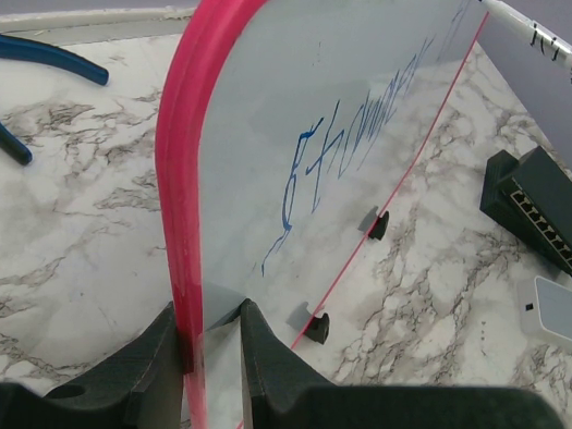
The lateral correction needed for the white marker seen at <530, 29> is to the right.
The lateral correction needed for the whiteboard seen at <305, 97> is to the right.
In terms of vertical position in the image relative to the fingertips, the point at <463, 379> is further down.
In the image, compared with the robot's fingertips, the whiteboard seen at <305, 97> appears higher.
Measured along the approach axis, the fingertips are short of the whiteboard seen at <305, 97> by 1.6 centimeters.
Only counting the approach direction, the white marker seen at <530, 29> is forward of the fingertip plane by 16.9 centimeters.
